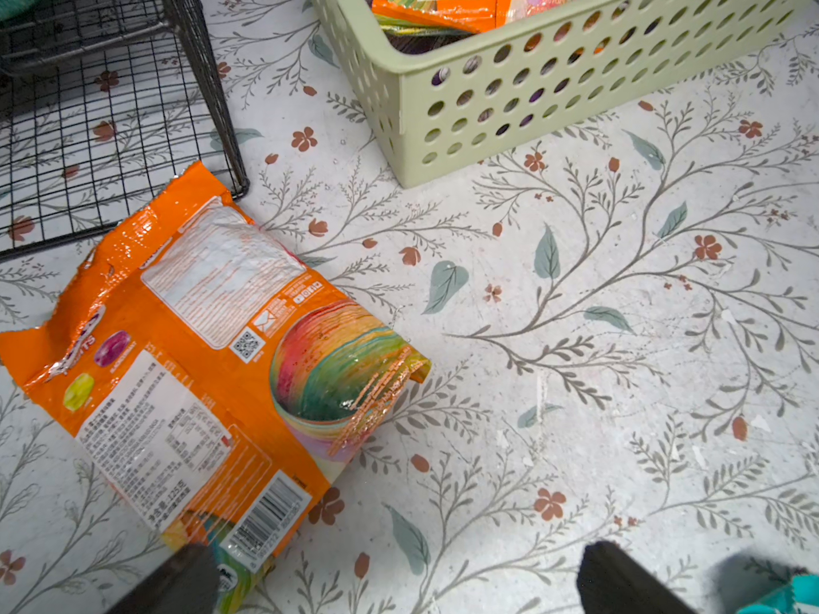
From the camera's view, does the gripper sit left or right of the orange candy bag at [219, 376]? Return JSON.
Answer: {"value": "right"}
Across the image, toward the orange candy bag at [219, 376], which way does the basket at [471, 98] need to go? Left or right? Return JSON.
Answer: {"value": "left"}
Based on this camera view, which vertical direction (up or down) moves the gripper away from the basket at [471, 98]? Return JSON.
Answer: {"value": "down"}
Hey, in this wrist-cam shot, is the orange candy bag at [219, 376] down or up from the basket at [471, 98]? Return JSON.
Answer: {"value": "down"}
